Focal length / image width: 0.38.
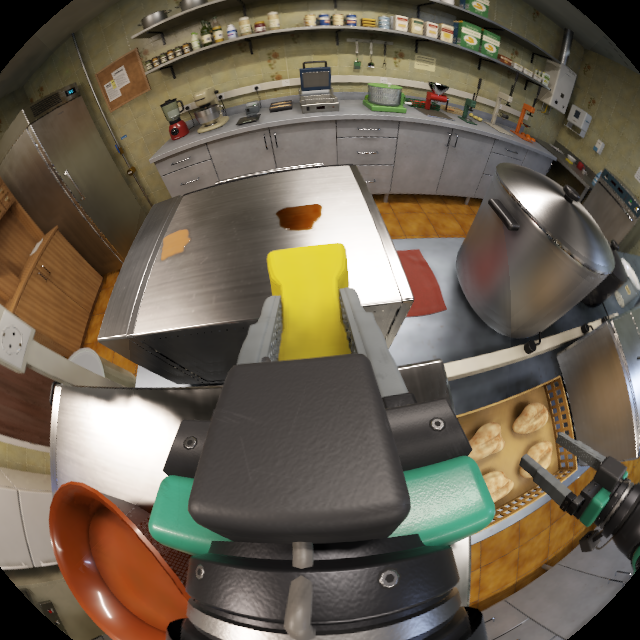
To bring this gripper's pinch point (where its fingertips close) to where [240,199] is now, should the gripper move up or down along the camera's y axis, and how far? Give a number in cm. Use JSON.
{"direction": "up", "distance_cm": 19.2}

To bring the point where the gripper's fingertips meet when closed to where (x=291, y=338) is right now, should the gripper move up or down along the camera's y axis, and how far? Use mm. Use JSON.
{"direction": "down", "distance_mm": 23}

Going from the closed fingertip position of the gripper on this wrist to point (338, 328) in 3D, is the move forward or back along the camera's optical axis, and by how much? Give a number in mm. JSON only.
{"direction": "back", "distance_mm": 20}

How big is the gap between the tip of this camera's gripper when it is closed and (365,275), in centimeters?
12.3

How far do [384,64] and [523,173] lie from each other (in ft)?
6.91

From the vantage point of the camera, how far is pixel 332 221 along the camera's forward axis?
31.6cm

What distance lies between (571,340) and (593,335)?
141 millimetres

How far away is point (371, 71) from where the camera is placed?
128.2 centimetres

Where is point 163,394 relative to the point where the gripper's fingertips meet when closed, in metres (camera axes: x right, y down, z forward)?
(-0.139, 0.081, 0.018)

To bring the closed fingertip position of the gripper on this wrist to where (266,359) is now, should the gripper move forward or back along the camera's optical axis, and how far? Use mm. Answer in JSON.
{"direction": "back", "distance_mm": 114}

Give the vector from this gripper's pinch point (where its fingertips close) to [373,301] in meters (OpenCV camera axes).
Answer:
(0.062, -0.007, 0.085)

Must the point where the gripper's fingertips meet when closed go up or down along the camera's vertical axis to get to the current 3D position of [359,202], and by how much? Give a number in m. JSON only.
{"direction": "up", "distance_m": 0.165}

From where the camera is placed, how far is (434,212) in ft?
6.58

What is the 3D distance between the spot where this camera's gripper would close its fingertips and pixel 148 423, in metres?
0.19

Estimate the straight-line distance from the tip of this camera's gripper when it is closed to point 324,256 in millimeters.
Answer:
36

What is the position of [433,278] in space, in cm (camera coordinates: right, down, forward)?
(29.0, -10.6, 57.1)

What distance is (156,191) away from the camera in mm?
2053

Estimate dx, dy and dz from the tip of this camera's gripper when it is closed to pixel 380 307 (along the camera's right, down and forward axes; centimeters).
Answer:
(7.1, -0.1, 8.9)

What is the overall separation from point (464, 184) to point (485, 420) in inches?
90.59

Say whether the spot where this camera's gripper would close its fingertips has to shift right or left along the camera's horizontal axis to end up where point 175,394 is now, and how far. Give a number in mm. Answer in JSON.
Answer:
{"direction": "left", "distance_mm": 124}
